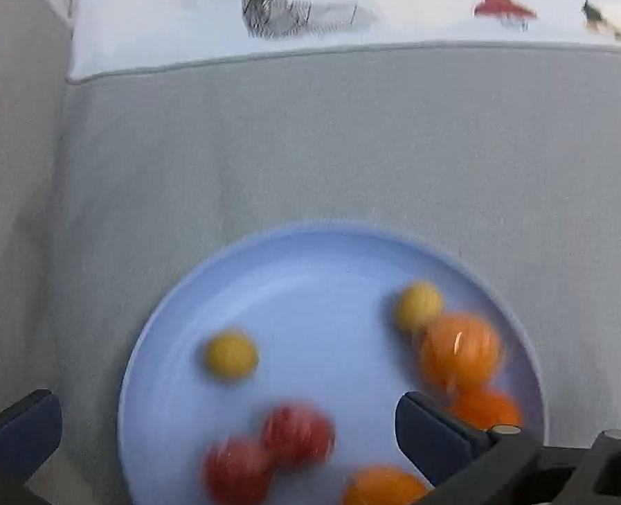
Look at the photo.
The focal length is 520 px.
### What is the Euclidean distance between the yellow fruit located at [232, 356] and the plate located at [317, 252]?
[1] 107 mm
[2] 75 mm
2

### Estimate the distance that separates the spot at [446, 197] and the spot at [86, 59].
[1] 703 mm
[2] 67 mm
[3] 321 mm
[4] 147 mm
3

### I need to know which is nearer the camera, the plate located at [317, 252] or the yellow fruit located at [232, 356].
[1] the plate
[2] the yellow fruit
2

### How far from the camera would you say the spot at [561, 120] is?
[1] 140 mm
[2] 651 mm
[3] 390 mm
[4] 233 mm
3

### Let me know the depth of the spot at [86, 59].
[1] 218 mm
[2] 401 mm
2

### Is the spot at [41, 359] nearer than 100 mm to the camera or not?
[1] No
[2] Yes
1

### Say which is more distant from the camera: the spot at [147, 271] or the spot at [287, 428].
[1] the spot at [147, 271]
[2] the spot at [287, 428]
1

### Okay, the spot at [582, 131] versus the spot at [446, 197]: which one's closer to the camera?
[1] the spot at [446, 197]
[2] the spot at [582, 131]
1

